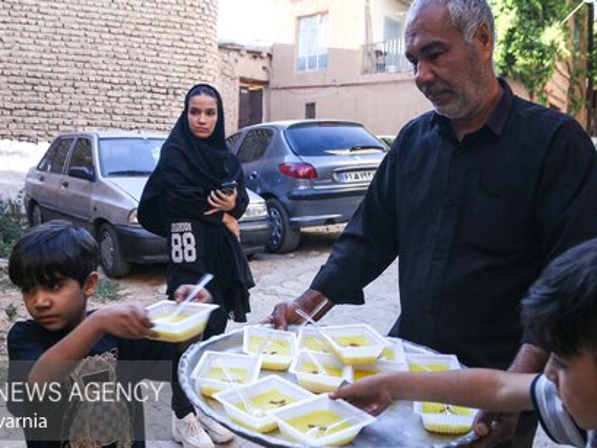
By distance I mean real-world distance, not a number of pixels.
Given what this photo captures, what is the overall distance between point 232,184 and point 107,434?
2499 millimetres

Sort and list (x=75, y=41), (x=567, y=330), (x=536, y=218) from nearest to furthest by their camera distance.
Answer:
(x=567, y=330) → (x=536, y=218) → (x=75, y=41)

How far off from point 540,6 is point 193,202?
14.4 m

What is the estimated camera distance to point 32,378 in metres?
1.74

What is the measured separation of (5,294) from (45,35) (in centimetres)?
745

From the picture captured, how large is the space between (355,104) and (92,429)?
58.6ft

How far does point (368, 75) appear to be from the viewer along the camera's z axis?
61.6 ft

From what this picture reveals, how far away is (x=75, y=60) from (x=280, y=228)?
6.59m

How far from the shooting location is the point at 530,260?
186 centimetres

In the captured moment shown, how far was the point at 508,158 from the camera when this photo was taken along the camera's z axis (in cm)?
184

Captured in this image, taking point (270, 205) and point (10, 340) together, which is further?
point (270, 205)

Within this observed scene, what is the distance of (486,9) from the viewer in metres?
1.86

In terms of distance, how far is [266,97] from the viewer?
70.9 ft

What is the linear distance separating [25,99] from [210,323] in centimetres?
1056

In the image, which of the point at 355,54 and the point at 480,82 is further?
the point at 355,54

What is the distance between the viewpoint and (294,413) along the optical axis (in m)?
1.57

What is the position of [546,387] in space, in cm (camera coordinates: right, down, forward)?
(52, 34, 142)

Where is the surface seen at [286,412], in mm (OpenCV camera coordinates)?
(-27, 435, 1567)

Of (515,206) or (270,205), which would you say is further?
(270,205)

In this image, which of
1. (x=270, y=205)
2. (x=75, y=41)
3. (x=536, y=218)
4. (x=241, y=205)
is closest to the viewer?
(x=536, y=218)

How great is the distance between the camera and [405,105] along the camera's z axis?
17.8 meters

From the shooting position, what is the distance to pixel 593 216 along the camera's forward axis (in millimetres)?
1716

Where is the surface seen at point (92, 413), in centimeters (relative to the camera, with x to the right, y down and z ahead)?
(-59, 54, 193)
